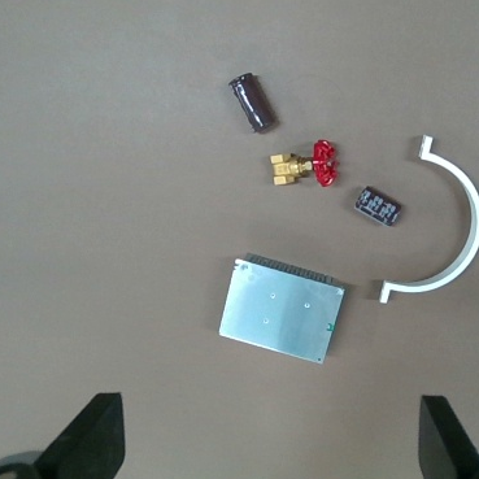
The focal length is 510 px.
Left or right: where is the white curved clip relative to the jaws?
right
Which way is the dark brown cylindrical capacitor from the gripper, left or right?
left
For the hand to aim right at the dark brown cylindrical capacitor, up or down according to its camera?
up
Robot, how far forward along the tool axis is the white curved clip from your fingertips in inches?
roughly 16.1 inches
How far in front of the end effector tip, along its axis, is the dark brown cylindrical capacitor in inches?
roughly 16.2 inches
